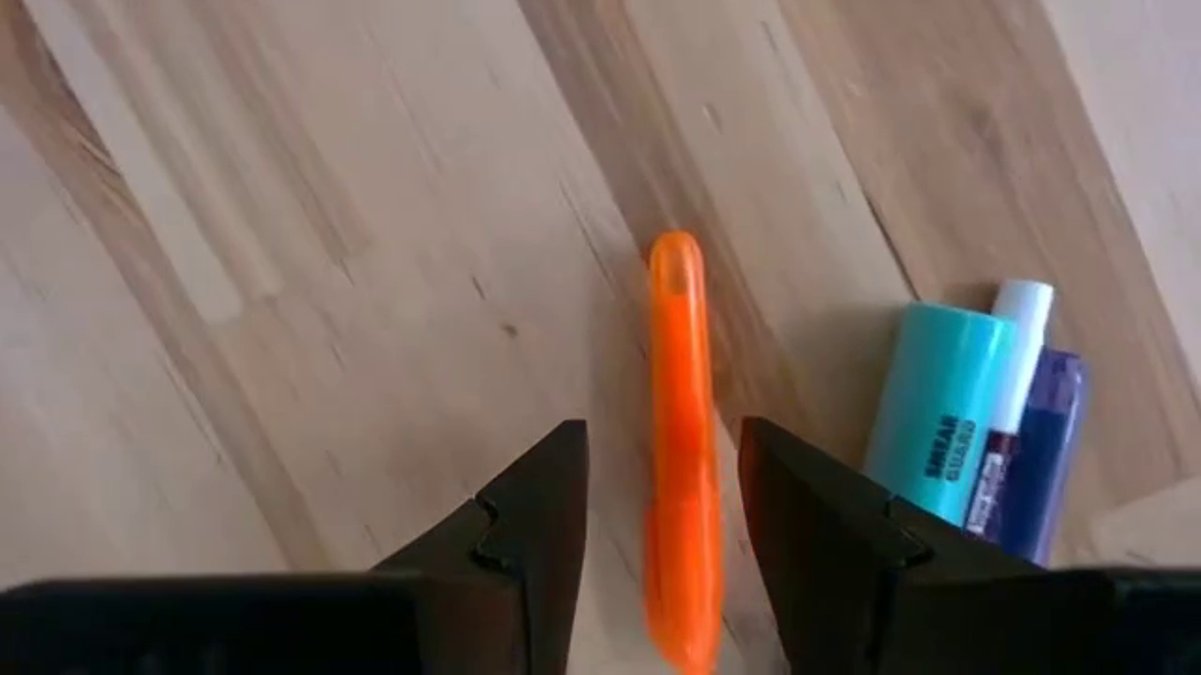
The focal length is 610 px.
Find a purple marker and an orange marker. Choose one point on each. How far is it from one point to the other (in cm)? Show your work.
Purple marker: at (1042, 441), depth ~ 11.4 cm
Orange marker: at (680, 450), depth ~ 11.8 cm
Offset in the image plane ~ 6.9 cm
Depth offset = 11.8 - 11.4 = 0.4 cm
Total distance = sqrt(offset in the image plane**2 + depth offset**2) = sqrt(6.9**2 + 0.4**2) = 6.9 cm
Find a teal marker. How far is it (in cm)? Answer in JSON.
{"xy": [942, 422], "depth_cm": 10.7}
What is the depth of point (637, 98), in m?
0.12
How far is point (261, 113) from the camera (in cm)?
12.2
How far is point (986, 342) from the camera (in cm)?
10.5
